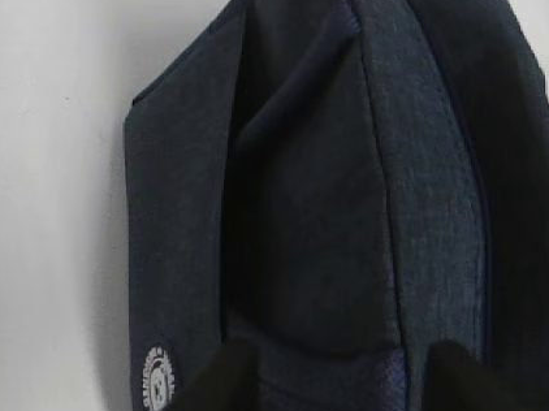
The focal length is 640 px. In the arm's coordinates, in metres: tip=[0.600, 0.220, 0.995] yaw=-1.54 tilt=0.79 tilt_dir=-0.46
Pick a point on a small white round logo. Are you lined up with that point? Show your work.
Small white round logo: pixel (155, 379)
Going straight down, the gripper lands at: (141, 397)
Offset right in the image ≈ -0.007 m, ignoring height (the point only appears right of the landing spot because of the viewpoint)
Offset up in the image ≈ 0.006 m
Image right, in the arm's axes = (cos(yaw), sin(yaw)) = (cos(-1.54), sin(-1.54)) = (0.031, -1.000)
Image up, in the arm's axes = (-sin(yaw), cos(yaw)) = (1.000, 0.031)
Move = offset right × image right + offset up × image up = -0.007 × (0.031, -1.000) + 0.006 × (1.000, 0.031) = (0.006, 0.007) m
Target = tip + move = (0.600, 0.220) + (0.006, 0.007) = (0.606, 0.227) m
Length of the move = √(0.006² + 0.007²) = 0.009 m
Lined up (within 0.02 m)? 0.009 < 0.02, so yes
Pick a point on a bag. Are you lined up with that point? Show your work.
Bag: pixel (409, 169)
Going straight down, the gripper lands at: (141, 397)
Offset right in the image ≈ 0.033 m
Offset up in the image ≈ 0.058 m
Image right, in the arm's axes = (cos(yaw), sin(yaw)) = (cos(-1.54), sin(-1.54)) = (0.031, -1.000)
Image up, in the arm's axes = (-sin(yaw), cos(yaw)) = (1.000, 0.031)
Move = offset right × image right + offset up × image up = 0.033 × (0.031, -1.000) + 0.058 × (1.000, 0.031) = (0.059, -0.031) m
Target = tip + move = (0.600, 0.220) + (0.059, -0.031) = (0.659, 0.189) m
Length of the move = √(0.059² + (-0.031)²) = 0.067 m
Lined up (within 0.02 m)? 0.067 ≥ 0.02, so no
